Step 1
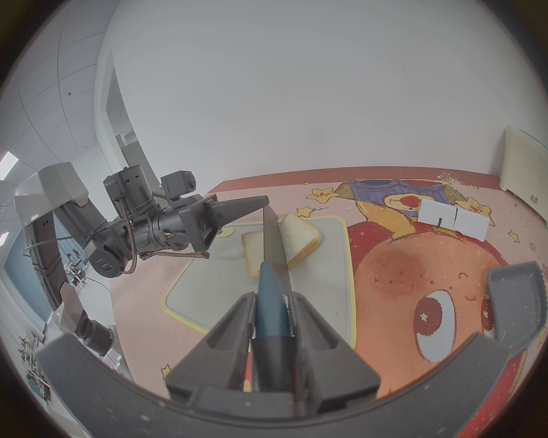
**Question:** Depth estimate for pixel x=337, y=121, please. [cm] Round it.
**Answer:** 32

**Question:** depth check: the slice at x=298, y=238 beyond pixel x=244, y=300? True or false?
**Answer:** True

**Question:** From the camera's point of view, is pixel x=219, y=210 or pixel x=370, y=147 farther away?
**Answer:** pixel x=370, y=147

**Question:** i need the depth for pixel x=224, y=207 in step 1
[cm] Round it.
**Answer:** 17

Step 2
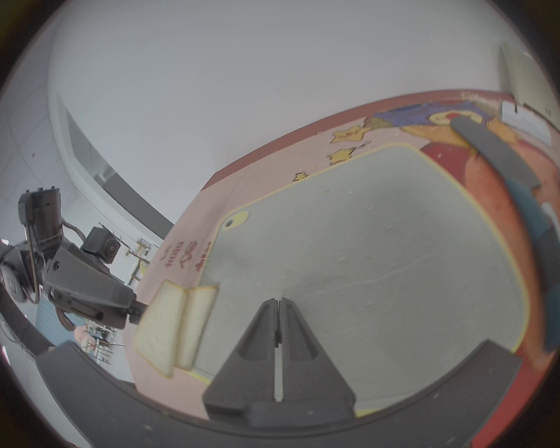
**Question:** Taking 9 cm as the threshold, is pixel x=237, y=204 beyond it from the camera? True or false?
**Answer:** True

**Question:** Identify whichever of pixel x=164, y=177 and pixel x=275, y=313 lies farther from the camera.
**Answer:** pixel x=164, y=177

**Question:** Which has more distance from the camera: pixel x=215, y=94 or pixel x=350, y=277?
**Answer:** pixel x=215, y=94

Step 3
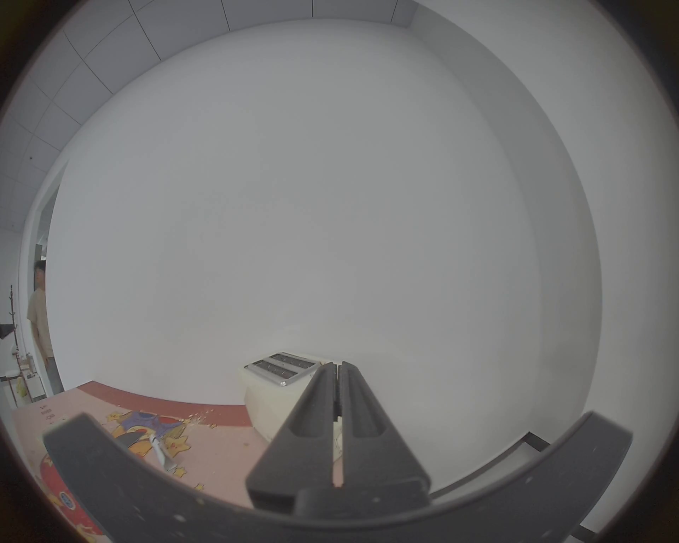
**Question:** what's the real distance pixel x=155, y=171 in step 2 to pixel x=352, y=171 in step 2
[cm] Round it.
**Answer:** 88

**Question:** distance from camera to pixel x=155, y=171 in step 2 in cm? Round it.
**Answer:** 62

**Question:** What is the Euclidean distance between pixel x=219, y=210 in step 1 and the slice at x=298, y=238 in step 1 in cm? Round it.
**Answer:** 11

